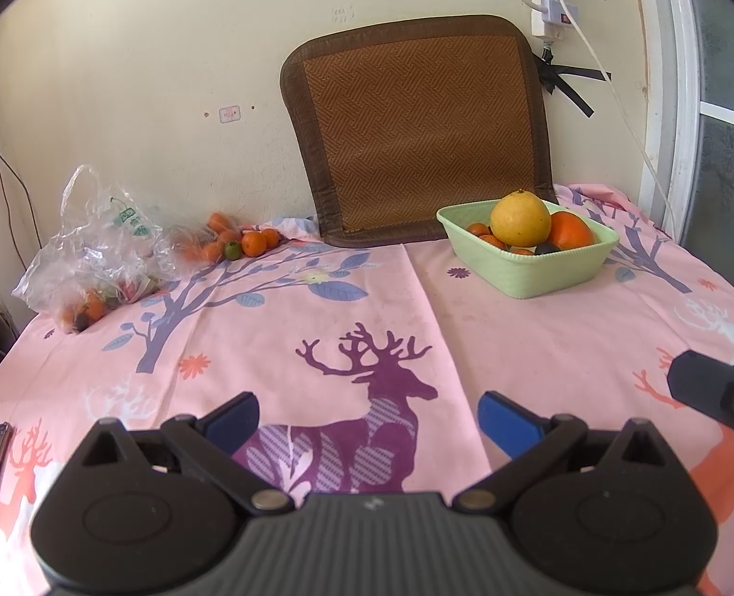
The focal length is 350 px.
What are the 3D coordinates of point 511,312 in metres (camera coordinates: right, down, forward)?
(0.132, 0.012, 0.302)

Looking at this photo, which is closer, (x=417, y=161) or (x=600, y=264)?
(x=600, y=264)

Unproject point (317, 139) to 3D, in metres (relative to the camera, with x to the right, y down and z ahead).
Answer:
(-0.074, -0.238, 0.483)

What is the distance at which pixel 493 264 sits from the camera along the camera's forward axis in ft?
1.047

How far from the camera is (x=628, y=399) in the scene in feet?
0.644

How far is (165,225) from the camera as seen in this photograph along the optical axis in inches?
17.92

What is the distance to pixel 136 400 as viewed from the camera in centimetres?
25.2

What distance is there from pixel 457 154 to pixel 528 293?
278 mm

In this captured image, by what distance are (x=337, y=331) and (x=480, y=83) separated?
420 millimetres

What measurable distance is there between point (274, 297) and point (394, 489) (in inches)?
9.88

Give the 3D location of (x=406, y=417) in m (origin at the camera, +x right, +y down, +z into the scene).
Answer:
(0.026, 0.078, 0.220)

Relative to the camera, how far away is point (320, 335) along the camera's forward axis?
0.307m

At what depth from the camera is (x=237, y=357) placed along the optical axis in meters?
0.291

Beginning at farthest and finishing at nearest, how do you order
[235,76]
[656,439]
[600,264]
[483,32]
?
[235,76], [483,32], [600,264], [656,439]

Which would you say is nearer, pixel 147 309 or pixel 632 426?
pixel 632 426

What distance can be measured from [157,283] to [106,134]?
0.312 meters

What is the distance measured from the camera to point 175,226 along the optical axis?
44.0 centimetres

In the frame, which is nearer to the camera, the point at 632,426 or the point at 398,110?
the point at 632,426

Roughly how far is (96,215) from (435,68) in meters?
0.542

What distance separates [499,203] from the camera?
32.8cm

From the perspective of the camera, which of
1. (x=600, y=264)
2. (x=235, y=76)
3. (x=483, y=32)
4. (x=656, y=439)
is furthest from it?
(x=235, y=76)

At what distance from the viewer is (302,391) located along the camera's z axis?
0.251m

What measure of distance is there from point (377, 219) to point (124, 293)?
39.4 cm
